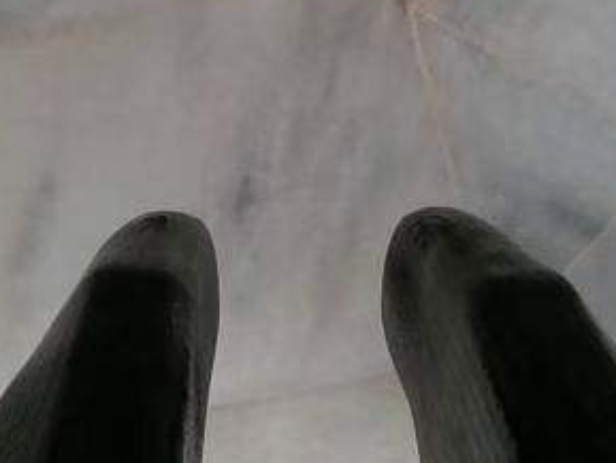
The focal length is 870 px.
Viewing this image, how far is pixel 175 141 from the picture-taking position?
0.68m

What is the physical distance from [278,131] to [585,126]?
0.23 meters

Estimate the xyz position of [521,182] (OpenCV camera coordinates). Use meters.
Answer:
(0.161, -0.038, 0.671)

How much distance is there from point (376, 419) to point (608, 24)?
349 mm

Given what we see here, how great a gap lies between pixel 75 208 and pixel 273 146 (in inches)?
6.60

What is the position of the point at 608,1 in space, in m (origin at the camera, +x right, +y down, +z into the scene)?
(0.228, -0.176, 0.667)

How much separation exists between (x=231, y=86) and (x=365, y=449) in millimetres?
300

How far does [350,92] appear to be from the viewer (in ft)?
2.22

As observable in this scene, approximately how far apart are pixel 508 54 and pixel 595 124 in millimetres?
84

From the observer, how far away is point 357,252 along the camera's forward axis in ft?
2.22

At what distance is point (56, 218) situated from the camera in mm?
688

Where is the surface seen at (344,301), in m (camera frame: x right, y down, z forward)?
(0.027, 0.054, 0.678)

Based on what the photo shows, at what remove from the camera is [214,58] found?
680 mm

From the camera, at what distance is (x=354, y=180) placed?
0.68 meters

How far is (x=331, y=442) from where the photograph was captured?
26.75 inches

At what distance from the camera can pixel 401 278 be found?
10.1 cm

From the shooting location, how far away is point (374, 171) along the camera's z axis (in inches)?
26.61

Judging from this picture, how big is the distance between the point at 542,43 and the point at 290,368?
315 mm
